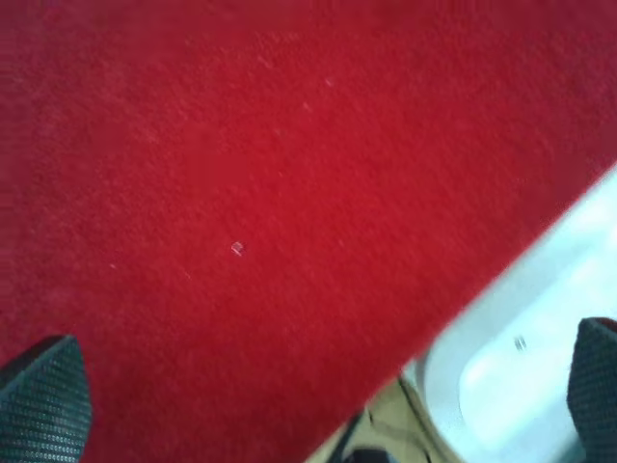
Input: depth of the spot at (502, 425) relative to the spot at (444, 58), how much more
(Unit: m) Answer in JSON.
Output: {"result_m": 0.160}
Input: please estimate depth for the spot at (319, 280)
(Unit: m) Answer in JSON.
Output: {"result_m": 0.323}
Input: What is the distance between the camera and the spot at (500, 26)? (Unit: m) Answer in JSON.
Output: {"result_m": 0.320}
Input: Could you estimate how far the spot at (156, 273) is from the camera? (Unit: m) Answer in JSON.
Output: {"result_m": 0.318}
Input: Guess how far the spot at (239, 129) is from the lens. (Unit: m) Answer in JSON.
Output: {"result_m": 0.315}
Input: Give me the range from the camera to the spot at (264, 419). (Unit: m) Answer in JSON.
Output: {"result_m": 0.326}
